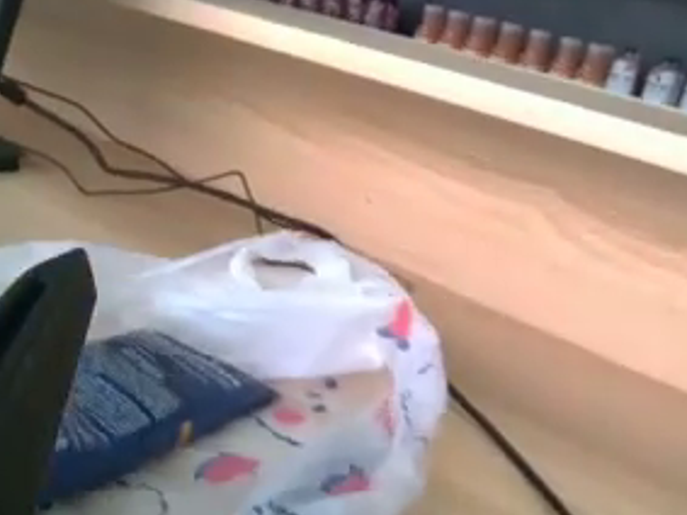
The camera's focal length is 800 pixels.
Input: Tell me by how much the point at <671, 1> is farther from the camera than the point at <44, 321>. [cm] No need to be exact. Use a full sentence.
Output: Seen from the camera, the point at <671, 1> lies further off than the point at <44, 321> by about 181 cm.
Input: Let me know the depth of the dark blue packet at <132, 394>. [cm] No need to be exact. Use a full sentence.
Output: In this image, the depth of the dark blue packet at <132, 394> is roughly 35 cm.
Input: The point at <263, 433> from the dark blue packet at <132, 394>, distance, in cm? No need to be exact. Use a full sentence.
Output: distance from the point at <263, 433> to the dark blue packet at <132, 394> is roughly 7 cm
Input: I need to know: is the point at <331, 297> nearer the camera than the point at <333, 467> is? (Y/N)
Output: N
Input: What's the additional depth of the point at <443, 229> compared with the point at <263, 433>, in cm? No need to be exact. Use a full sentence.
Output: Depth-wise, the point at <443, 229> exceeds the point at <263, 433> by 22 cm.
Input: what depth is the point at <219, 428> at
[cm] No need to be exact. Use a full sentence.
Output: The depth at the point at <219, 428> is 38 cm.
